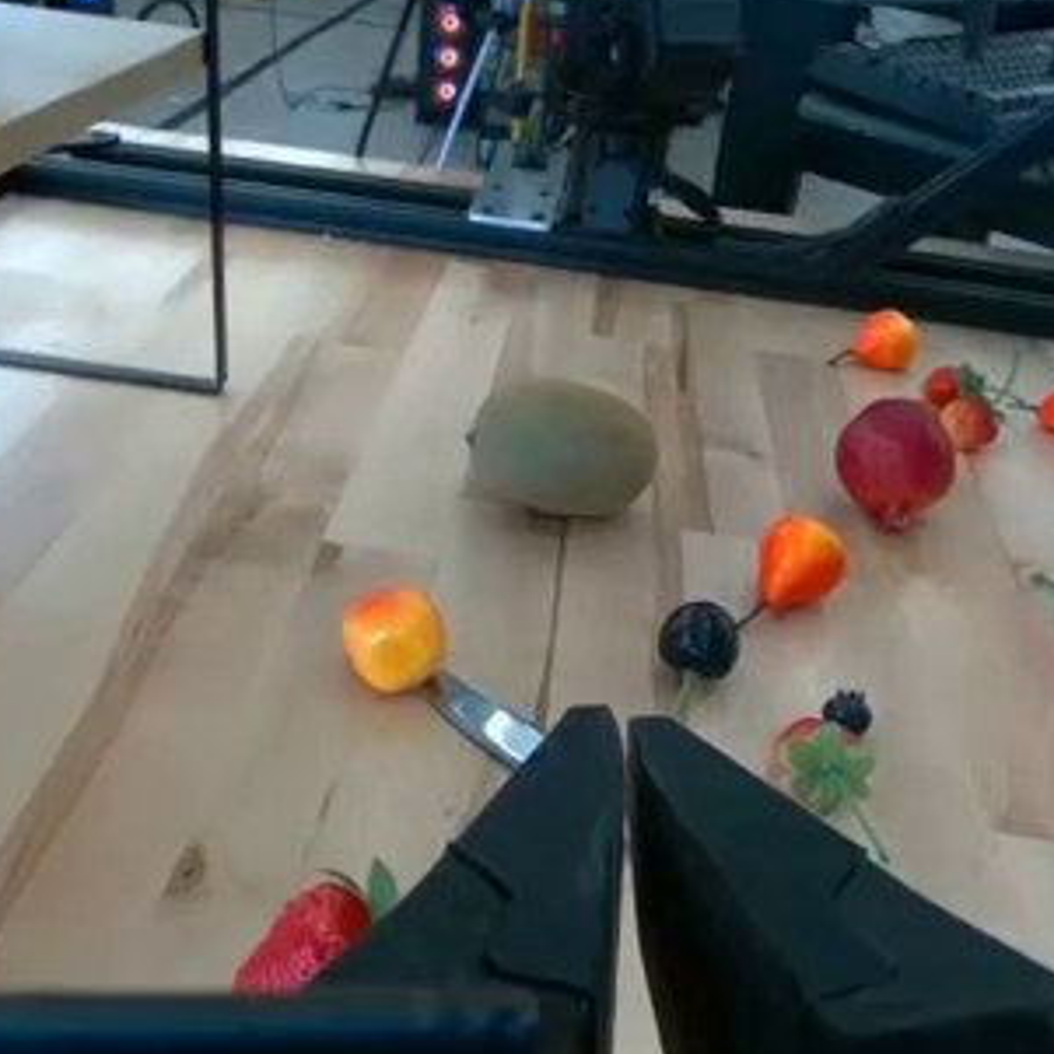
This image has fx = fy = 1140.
The span of the red apple-like ball from edge to edge is 4.4 centimetres.
The distance of the knife blade at [498, 730] from the red apple-like ball at [898, 449] is about 21.6 centimetres.
The real-world width of the kiwi is close to 4.9 centimetres.
The estimated depth of the kiwi from the camera is 42.1 centimetres.
Based on the photo, the length of the kiwi is estimated at 7.1 centimetres.
Between the red apple-like ball and the knife blade, the greater distance from the camera belongs to the red apple-like ball.
